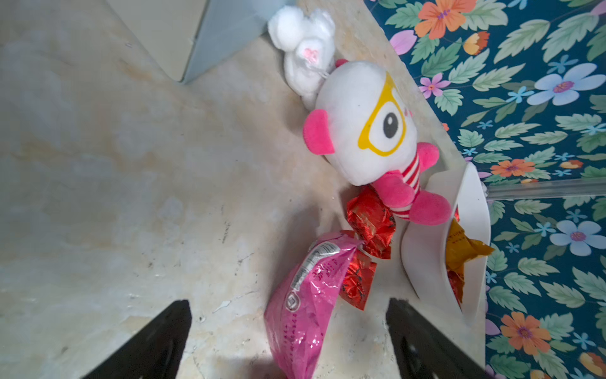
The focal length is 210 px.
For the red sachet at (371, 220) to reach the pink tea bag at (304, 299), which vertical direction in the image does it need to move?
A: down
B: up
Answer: A
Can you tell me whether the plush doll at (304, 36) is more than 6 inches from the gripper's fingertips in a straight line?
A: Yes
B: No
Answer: A
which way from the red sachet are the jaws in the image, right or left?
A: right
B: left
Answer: B
